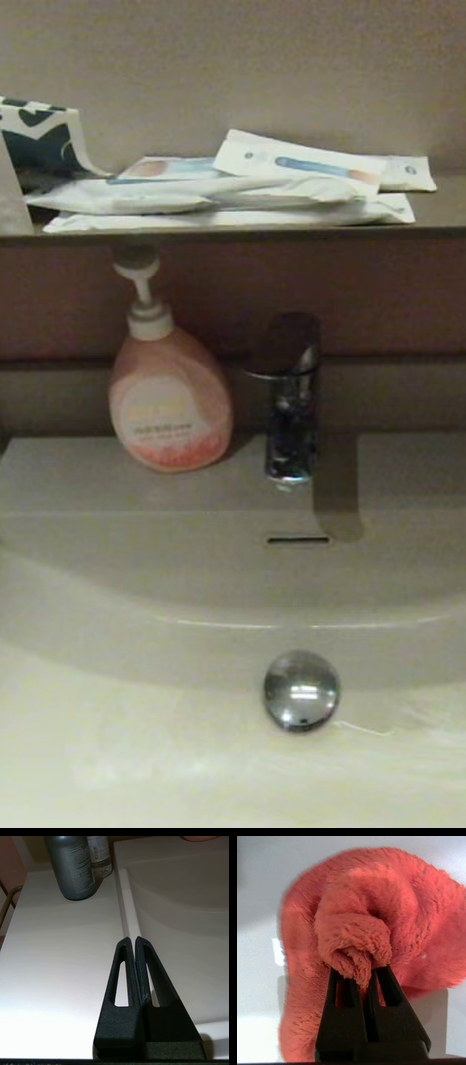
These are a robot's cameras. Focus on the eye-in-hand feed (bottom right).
Operator: Estimate the camera's range to the point at (315, 1002).
Options: 6.4 centimetres | 11.4 centimetres | 20.4 centimetres | 3.5 centimetres
Robot: 11.4 centimetres
Operator: Does the point at (271, 922) appear deeper in the image than the point at (319, 997)?
Options: No | Yes
Robot: Yes
Operator: Distance between the point at (319, 997) and the point at (452, 992) please
Options: 8.0 centimetres | 38.9 centimetres | 17.7 centimetres | 3.7 centimetres
Robot: 8.0 centimetres
Operator: Looking at this photo, what's the depth of the point at (432, 1002)?
Options: 12.9 centimetres | 3.2 centimetres | 25.9 centimetres | 6.5 centimetres
Robot: 12.9 centimetres
Operator: Straight-line distance, the point at (464, 993) to the point at (315, 1002)?
Options: 8.8 centimetres | 5.2 centimetres | 14.8 centimetres
Robot: 8.8 centimetres
Operator: Give an estimate of the distance between the point at (271, 922) and the point at (432, 1002).
Options: 12.8 centimetres | 20.1 centimetres | 31.4 centimetres
Robot: 12.8 centimetres
